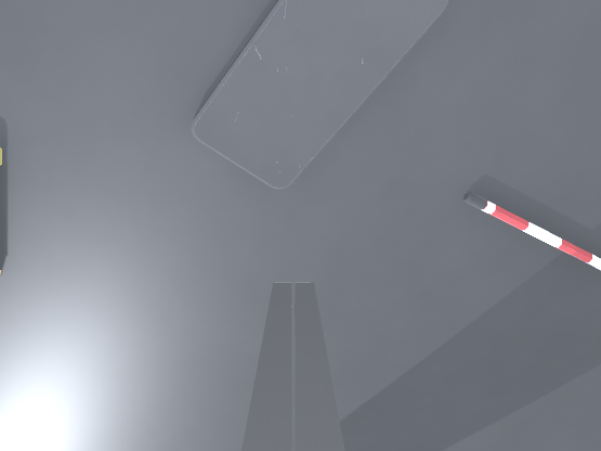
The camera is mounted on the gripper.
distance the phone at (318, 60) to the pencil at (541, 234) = 18.2 cm.
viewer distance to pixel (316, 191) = 33.6 cm.
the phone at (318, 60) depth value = 28.1 cm.
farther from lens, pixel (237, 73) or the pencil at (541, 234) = The pencil at (541, 234).
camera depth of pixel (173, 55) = 28.5 cm.
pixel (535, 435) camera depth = 48.4 cm.
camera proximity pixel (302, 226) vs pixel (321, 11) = Pixel (321, 11).
